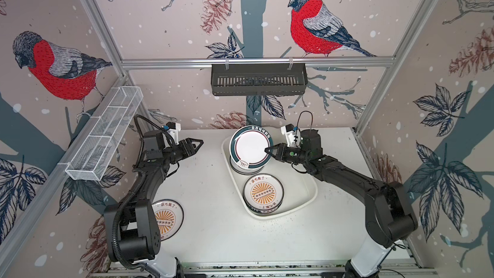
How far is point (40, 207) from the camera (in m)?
0.56
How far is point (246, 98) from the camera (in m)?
1.13
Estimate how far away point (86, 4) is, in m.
0.76
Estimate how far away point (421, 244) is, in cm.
83.1
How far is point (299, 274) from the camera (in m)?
0.78
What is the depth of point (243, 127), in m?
0.89
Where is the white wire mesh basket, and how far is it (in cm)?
(105, 129), 81.2 cm
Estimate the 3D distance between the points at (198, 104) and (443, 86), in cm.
100.1
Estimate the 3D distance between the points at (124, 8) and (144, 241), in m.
0.83
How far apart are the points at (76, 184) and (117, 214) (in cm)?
43.7
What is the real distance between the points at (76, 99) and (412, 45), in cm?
128.6
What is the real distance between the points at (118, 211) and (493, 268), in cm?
95.9
